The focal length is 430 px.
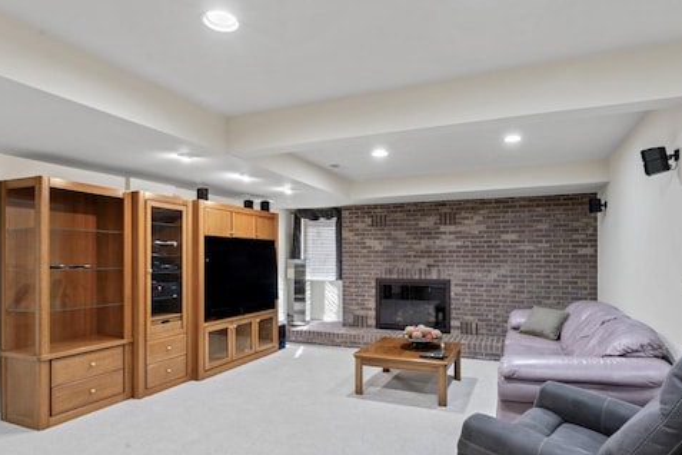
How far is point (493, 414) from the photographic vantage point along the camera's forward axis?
336cm

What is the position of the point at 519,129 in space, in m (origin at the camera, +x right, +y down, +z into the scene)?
(1.49, -0.80, 3.58)

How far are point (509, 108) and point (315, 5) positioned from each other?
1.29 meters

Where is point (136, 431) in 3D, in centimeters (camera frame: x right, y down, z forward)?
(-149, 150, 313)

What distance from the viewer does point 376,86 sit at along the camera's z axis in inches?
113

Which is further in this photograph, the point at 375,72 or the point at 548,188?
the point at 548,188

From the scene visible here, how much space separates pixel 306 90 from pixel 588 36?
5.44ft

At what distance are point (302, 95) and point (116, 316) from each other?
8.88ft

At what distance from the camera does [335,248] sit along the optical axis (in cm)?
720

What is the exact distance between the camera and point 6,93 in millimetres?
2363

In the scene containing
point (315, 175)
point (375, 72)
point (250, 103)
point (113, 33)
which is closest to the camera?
point (113, 33)

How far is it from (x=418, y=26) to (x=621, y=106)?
4.09 feet

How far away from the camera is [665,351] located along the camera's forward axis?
2475 mm

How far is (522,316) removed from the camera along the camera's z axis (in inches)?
206

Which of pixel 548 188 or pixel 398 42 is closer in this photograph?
pixel 398 42

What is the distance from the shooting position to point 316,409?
3536 mm

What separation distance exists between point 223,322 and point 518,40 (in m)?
4.00

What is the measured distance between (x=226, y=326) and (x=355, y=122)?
118 inches

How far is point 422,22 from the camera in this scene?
2.10 meters

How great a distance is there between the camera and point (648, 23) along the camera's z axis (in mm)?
2061

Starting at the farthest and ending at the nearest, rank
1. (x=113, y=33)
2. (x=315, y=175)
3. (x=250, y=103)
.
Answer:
(x=315, y=175) > (x=250, y=103) > (x=113, y=33)

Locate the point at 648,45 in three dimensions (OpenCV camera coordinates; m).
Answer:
(1.62, -0.95, 2.27)

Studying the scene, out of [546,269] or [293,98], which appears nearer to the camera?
[293,98]
